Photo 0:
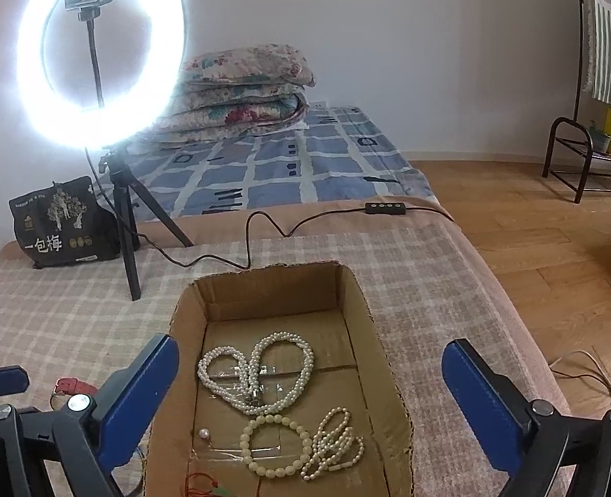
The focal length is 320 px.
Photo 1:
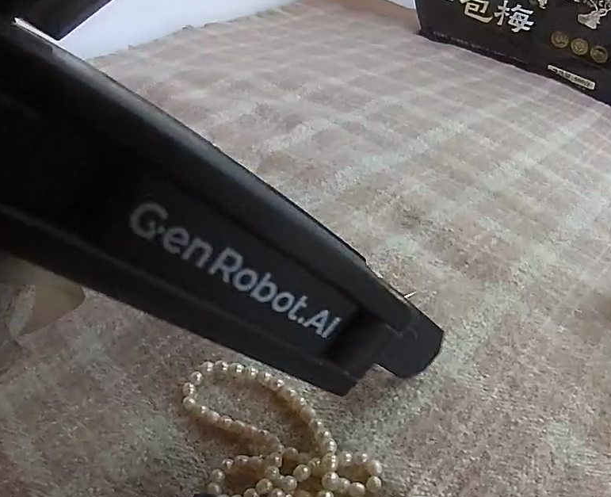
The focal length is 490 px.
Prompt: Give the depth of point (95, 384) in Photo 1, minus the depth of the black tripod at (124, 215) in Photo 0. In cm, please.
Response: -24.6 cm.

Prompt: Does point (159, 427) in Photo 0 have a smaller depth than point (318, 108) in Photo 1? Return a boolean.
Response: True

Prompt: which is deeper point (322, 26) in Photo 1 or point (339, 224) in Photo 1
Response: Point (322, 26) in Photo 1.

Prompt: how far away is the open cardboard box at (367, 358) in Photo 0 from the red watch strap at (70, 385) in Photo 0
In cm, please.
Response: 28.2 cm.

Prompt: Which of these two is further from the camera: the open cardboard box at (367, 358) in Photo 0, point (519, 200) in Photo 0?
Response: Point (519, 200) in Photo 0.

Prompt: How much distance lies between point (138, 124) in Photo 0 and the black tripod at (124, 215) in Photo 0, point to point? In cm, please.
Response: 13.0 cm.

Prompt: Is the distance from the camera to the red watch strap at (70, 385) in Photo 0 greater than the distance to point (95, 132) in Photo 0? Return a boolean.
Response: False

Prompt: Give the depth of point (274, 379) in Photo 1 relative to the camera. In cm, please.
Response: 14.2 cm.

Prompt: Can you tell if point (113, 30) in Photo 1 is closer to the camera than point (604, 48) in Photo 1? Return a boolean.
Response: False

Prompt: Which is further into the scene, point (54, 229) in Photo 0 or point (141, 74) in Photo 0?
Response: Point (54, 229) in Photo 0.

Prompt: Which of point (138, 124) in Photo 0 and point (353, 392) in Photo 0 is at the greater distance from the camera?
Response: Point (138, 124) in Photo 0.

